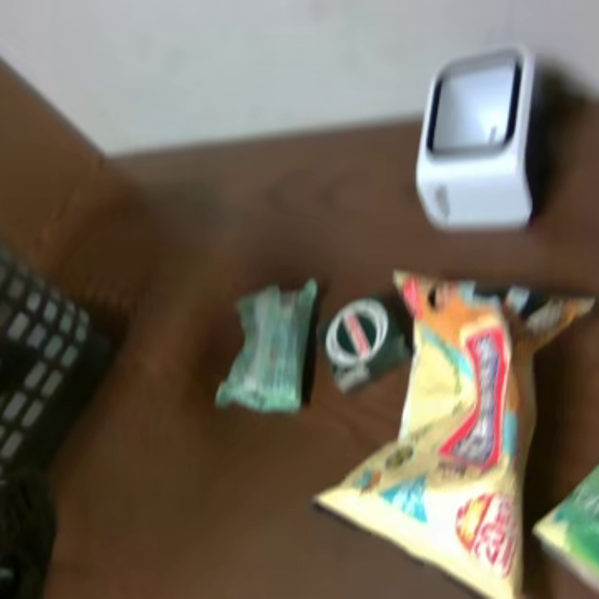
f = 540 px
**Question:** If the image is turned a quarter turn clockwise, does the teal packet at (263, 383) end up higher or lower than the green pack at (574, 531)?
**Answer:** higher

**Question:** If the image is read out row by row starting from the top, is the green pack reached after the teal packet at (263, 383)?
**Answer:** yes

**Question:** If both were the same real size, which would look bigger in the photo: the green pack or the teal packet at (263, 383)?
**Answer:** the green pack

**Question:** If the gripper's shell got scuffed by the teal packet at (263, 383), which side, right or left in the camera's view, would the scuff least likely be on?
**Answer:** right

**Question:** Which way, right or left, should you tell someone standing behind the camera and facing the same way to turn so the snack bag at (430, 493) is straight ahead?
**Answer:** right

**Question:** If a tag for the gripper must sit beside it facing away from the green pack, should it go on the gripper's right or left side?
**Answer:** left

